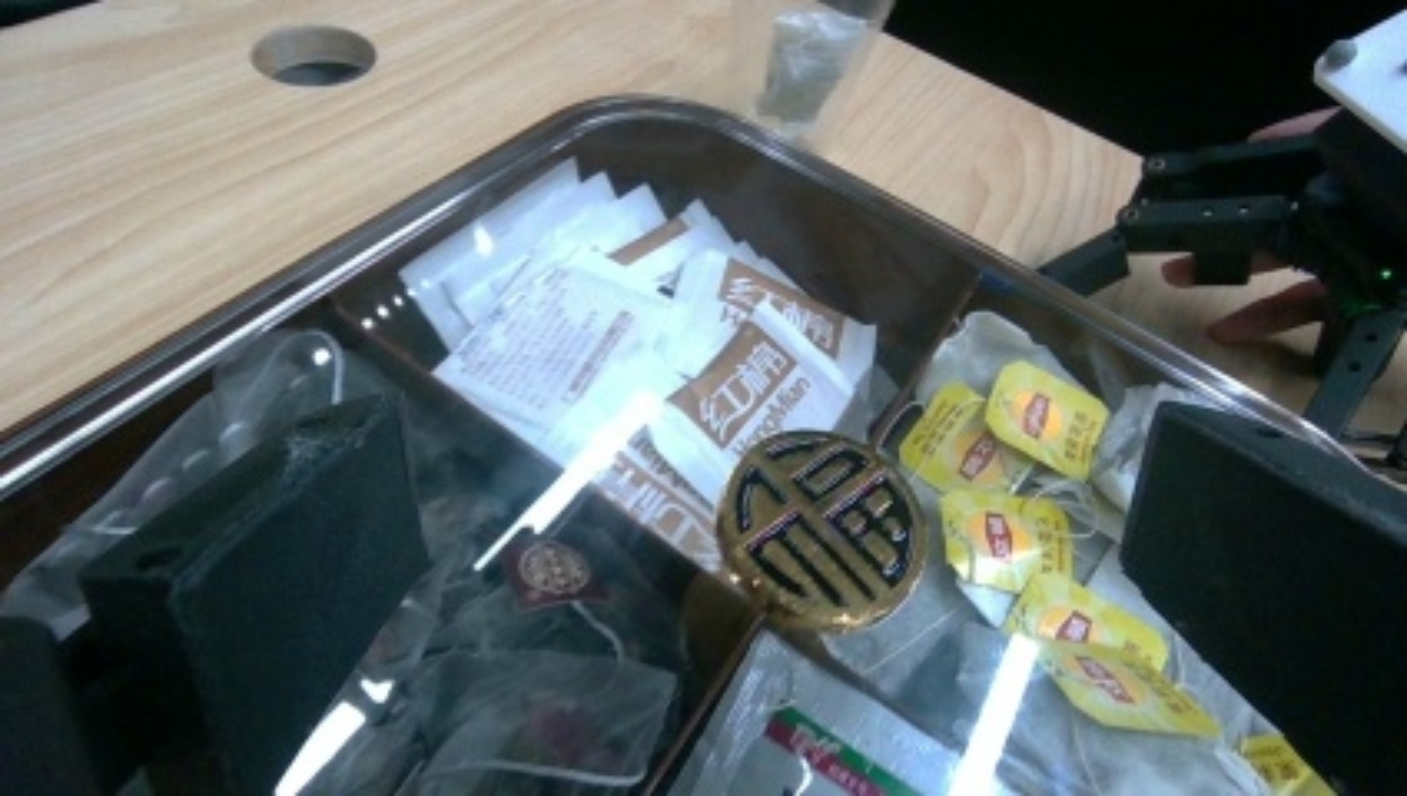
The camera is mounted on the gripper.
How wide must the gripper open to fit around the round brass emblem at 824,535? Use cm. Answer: 3.1cm
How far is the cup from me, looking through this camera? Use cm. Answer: 28.7cm
